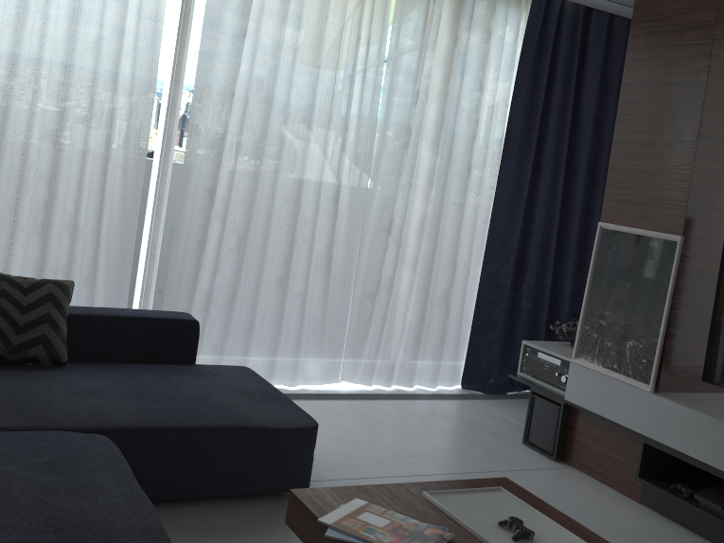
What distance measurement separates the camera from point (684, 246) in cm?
373

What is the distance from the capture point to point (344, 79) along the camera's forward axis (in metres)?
4.65

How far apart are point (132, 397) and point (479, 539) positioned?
4.72 ft

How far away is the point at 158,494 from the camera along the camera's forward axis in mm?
3009

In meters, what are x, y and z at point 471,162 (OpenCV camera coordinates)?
(0.67, -0.67, 5.10)

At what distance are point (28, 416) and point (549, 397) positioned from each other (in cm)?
254

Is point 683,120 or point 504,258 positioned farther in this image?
point 504,258

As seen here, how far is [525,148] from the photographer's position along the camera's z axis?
5.31 m

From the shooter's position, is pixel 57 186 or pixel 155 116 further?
pixel 155 116

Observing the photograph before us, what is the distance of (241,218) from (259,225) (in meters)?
0.12

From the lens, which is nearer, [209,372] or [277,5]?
[209,372]

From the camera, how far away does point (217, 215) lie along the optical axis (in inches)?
176

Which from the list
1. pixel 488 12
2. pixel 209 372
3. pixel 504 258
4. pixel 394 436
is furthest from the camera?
pixel 504 258

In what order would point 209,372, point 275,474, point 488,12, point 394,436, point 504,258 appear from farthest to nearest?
point 504,258 → point 488,12 → point 394,436 → point 209,372 → point 275,474

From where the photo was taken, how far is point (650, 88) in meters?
3.90

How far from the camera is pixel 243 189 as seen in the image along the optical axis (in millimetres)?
4492

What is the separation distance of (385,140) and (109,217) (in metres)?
1.62

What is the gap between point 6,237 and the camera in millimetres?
3992

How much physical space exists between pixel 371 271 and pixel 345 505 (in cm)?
263

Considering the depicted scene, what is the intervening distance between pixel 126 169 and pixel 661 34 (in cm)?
269

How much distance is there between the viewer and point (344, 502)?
8.10 ft

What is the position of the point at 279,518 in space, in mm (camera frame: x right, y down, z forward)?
(-299, 888, 3114)

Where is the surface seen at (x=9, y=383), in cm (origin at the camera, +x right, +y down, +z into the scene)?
(-127, 40, 304)
